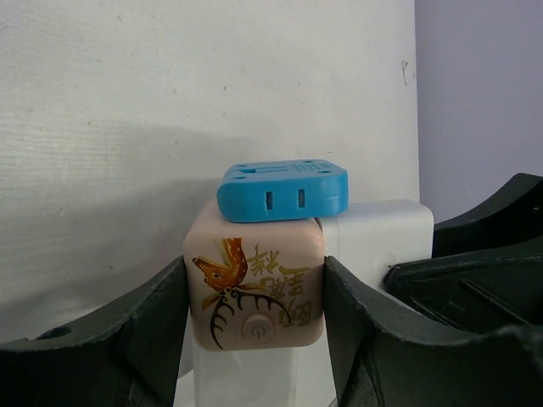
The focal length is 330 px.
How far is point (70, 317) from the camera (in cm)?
15.0
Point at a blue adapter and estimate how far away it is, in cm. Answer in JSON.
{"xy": [297, 188], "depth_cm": 12.9}
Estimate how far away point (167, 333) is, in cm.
10.3
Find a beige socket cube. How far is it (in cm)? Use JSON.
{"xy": [255, 273], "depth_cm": 12.9}
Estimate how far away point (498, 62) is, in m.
0.639
